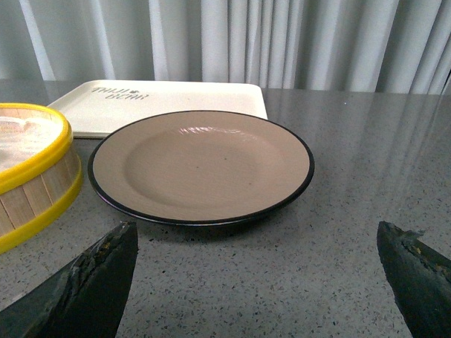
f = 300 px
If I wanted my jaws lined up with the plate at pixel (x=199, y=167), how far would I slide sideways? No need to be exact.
To line the gripper up with the plate at pixel (x=199, y=167), it needs to move 0.04 metres to the left.
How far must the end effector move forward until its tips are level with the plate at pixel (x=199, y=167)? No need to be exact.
The along-axis distance from the fingertips to the plate at pixel (x=199, y=167) works out to 0.21 metres.
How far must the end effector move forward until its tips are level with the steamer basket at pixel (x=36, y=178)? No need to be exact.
Only counting the approach direction, the steamer basket at pixel (x=36, y=178) is forward of the fingertip plane by 0.14 metres.
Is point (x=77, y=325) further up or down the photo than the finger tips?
In the photo, point (x=77, y=325) appears further down.
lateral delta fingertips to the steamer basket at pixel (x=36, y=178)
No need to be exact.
Lining my fingers up with the steamer basket at pixel (x=36, y=178) takes a sideways move of 0.17 metres to the left.
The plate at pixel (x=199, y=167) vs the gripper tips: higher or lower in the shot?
The plate at pixel (x=199, y=167) is higher in the shot.
